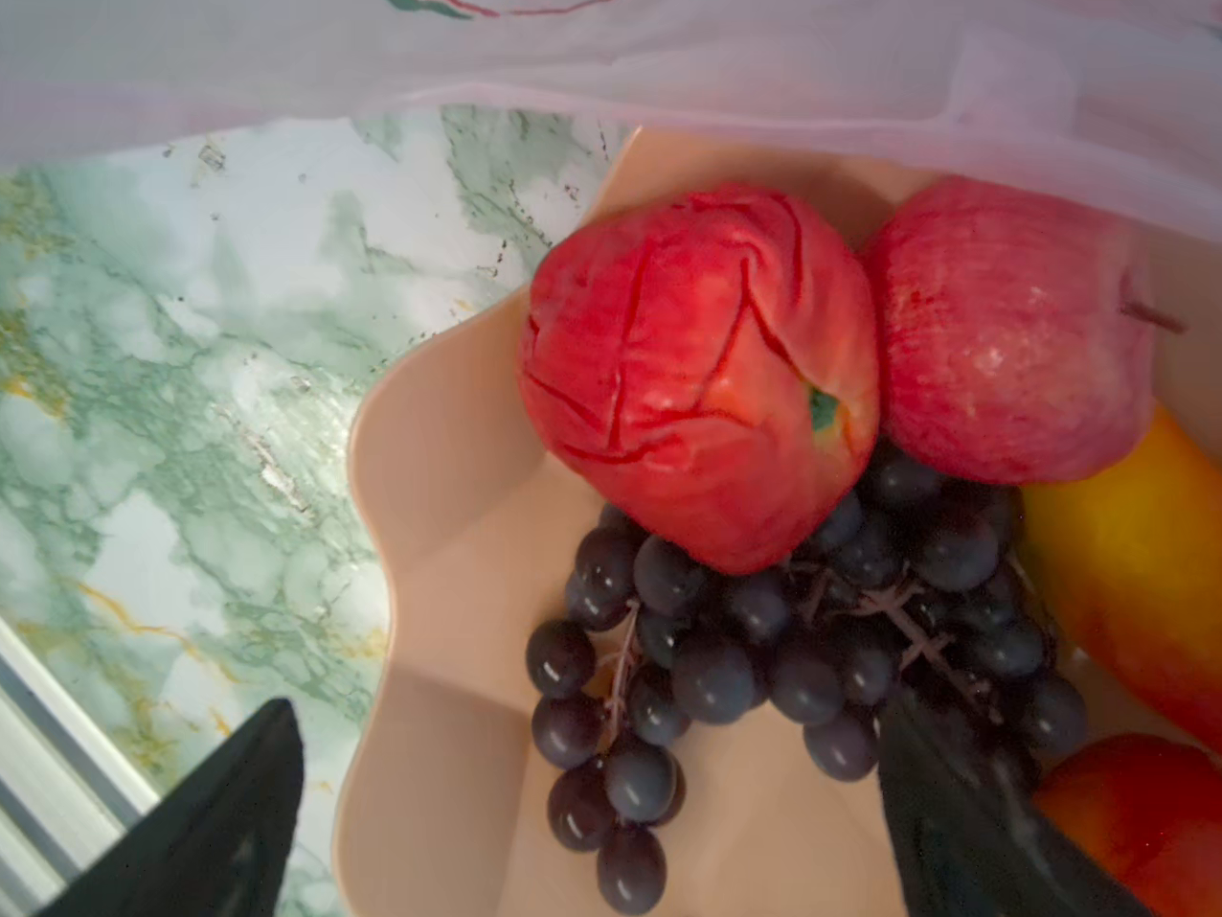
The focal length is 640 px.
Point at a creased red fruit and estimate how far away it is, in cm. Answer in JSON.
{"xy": [698, 378], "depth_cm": 10.0}
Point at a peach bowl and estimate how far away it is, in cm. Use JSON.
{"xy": [455, 873], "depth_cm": 15.4}
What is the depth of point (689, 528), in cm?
10.8
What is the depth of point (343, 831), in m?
0.140
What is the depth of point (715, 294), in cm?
10.1
